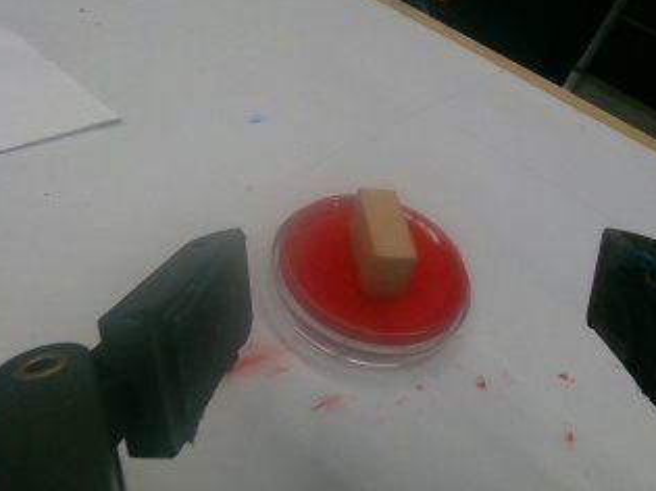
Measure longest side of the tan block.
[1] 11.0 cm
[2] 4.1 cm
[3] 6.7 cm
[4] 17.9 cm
[2] 4.1 cm
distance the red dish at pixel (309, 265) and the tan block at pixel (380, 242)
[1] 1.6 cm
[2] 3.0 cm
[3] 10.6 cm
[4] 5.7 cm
[2] 3.0 cm
